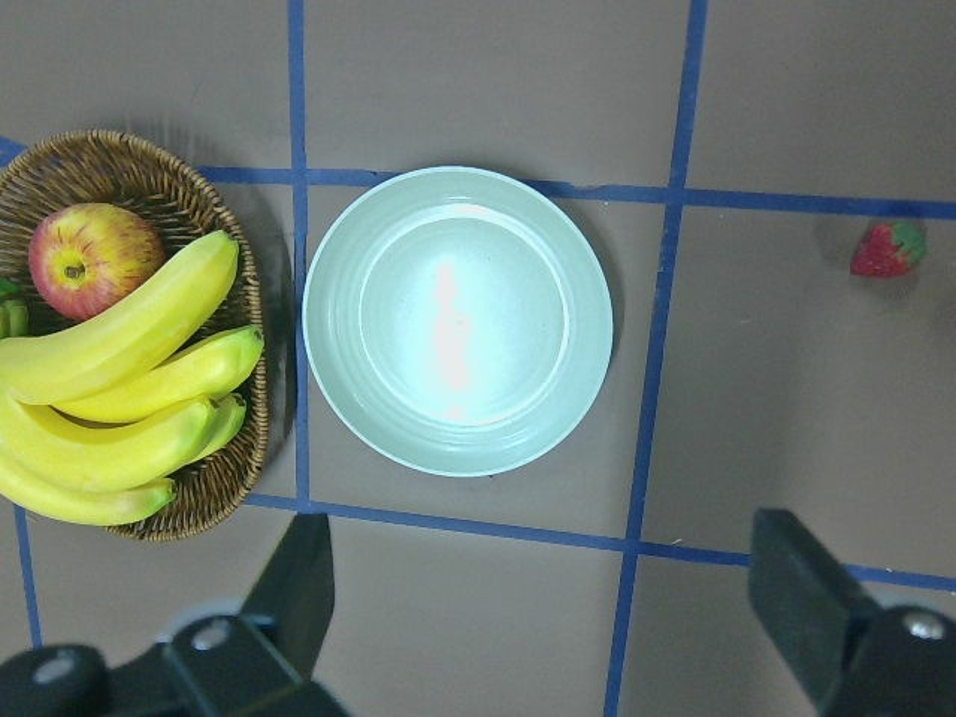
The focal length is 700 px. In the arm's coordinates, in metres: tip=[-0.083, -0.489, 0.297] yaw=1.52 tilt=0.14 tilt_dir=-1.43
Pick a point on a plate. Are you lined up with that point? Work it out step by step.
Plate: at (459, 324)
Where the gripper would land: (579, 314)
Offset right in the image ≈ -0.077 m
Offset up in the image ≈ -0.009 m
Image right, in the arm's axes = (cos(yaw), sin(yaw)) = (cos(1.52), sin(1.52)) = (0.051, 0.999)
Image up, in the arm's axes = (-sin(yaw), cos(yaw)) = (-0.999, 0.051)
Move = offset right * image right + offset up * image up = -0.077 * (0.051, 0.999) + (-0.009) * (-0.999, 0.051) = (0.005, -0.077) m
Goal = tip + move = (-0.083, -0.489) + (0.005, -0.077) = (-0.078, -0.566) m
Length of the move = sqrt(0.005^2 + (-0.077)^2) = 0.077 m
Lined up (within 0.02 m)? 0.077 >= 0.02, so no
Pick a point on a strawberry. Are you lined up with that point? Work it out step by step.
Strawberry: at (891, 250)
Where the gripper would land: (579, 314)
Offset right in the image ≈ 0.169 m
Offset up in the image ≈ 0.039 m
Image right, in the arm's axes = (cos(yaw), sin(yaw)) = (cos(1.52), sin(1.52)) = (0.051, 0.999)
Image up, in the arm's axes = (-sin(yaw), cos(yaw)) = (-0.999, 0.051)
Move = offset right * image right + offset up * image up = 0.169 * (0.051, 0.999) + 0.039 * (-0.999, 0.051) = (-0.030, 0.171) m
Goal = tip + move = (-0.083, -0.489) + (-0.030, 0.171) = (-0.113, -0.318) m
Length of the move = sqrt((-0.030)^2 + 0.171^2) = 0.174 m
Lined up (within 0.02 m)? 0.174 >= 0.02, so no
